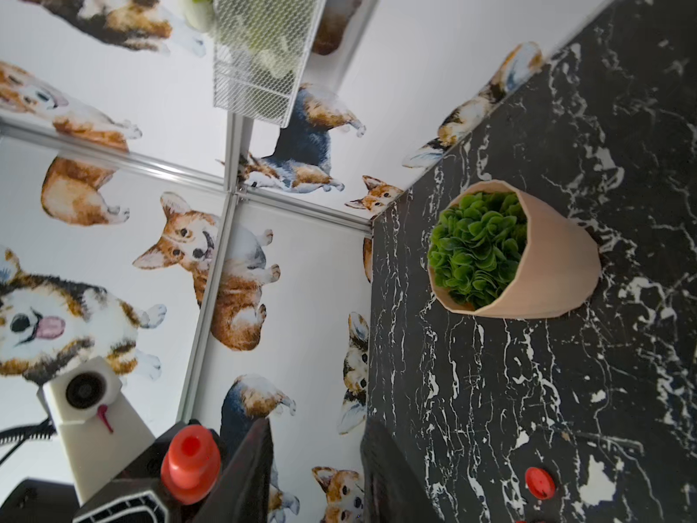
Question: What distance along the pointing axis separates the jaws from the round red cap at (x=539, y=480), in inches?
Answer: 4.9in

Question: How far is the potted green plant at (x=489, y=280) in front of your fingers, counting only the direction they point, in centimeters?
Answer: 20.4cm

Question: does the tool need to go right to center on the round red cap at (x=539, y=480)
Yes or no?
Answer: Yes

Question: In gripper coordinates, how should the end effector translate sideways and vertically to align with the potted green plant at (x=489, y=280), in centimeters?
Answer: Right 17.5cm, down 6.1cm

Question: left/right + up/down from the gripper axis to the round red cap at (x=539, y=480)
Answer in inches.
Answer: Right 9.3in, down 9.7in

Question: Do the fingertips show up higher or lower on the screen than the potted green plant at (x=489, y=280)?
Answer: Lower

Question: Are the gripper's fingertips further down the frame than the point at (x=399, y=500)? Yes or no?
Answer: No

